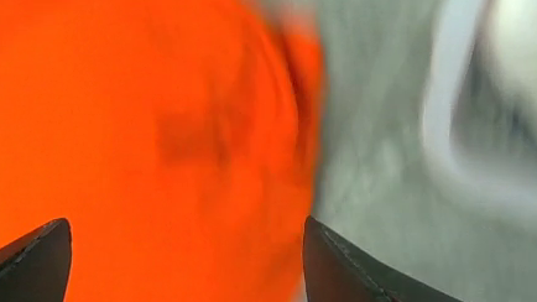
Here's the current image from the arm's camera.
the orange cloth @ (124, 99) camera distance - 35.7 cm
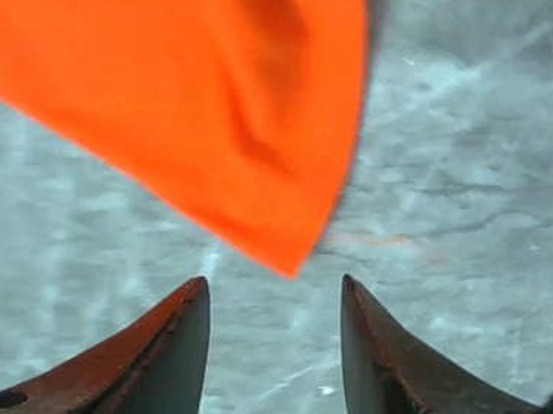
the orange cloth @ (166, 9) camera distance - 21.9 cm
